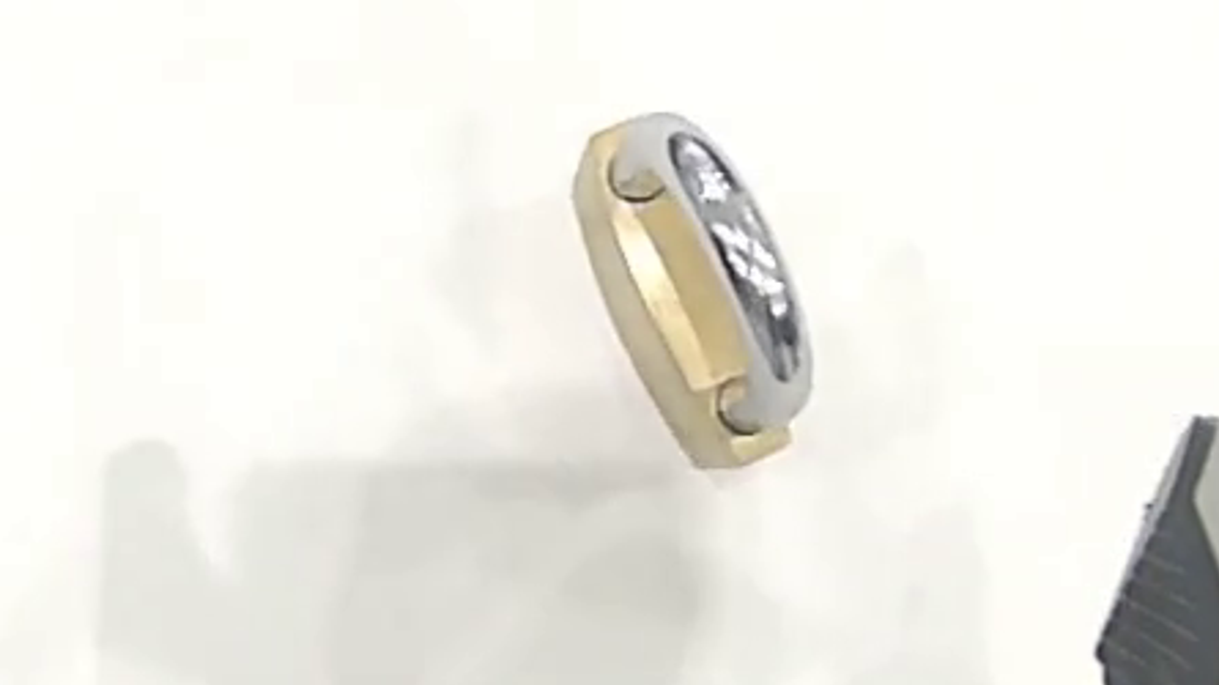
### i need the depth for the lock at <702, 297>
The z-distance from the camera to the lock at <702, 297> is 6.3 in.

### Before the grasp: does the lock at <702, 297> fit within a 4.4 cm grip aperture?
Yes

